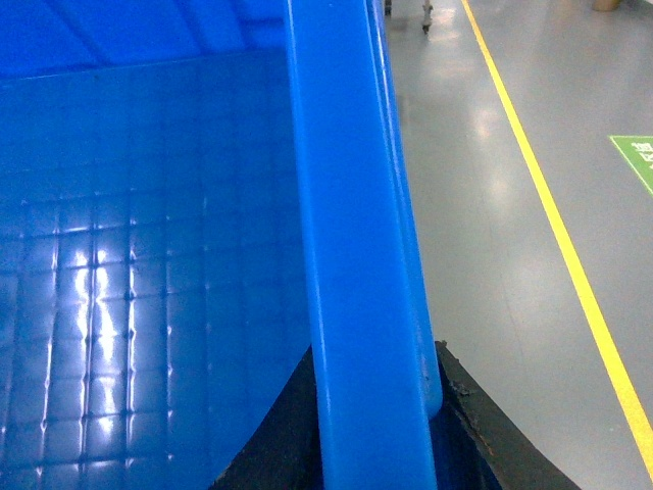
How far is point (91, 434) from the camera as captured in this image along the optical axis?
21.3cm

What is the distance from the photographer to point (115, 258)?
0.237 metres

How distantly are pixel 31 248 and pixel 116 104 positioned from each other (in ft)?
0.336

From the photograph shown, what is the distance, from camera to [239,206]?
0.782 ft

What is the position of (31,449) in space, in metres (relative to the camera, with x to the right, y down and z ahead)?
(-0.158, 0.103, 0.213)

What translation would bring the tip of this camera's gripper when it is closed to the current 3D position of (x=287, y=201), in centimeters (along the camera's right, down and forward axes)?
(-3.6, -5.3, 13.6)

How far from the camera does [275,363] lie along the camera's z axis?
214mm

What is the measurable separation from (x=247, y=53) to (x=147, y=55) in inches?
2.48

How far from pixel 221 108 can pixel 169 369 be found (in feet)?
0.510

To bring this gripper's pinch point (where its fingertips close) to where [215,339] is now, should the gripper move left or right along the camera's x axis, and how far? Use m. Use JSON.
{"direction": "left", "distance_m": 0.072}

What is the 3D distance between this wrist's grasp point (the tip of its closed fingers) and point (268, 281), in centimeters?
13.3

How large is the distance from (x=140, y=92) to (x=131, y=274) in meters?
0.117

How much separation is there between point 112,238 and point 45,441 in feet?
0.370

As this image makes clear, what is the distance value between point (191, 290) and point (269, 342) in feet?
0.177

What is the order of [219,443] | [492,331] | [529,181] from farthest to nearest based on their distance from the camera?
1. [529,181]
2. [492,331]
3. [219,443]

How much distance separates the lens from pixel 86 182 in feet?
0.817

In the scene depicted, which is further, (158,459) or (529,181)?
(529,181)

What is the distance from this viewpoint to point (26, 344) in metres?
0.230

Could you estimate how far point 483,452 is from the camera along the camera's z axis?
2.70 inches

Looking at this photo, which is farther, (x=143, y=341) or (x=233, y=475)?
(x=143, y=341)

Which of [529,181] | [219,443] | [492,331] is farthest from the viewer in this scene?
[529,181]

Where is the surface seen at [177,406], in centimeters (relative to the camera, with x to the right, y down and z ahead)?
(-8.2, 8.0, 21.2)

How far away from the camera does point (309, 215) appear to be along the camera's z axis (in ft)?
0.231

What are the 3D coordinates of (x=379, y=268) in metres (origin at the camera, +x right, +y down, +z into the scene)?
(0.007, 0.003, 0.068)

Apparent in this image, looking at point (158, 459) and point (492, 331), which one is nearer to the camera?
point (158, 459)

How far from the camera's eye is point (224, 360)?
21.6 cm

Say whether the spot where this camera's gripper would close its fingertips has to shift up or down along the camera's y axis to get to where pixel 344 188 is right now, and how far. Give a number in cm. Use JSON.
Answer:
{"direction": "up", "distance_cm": 3.4}
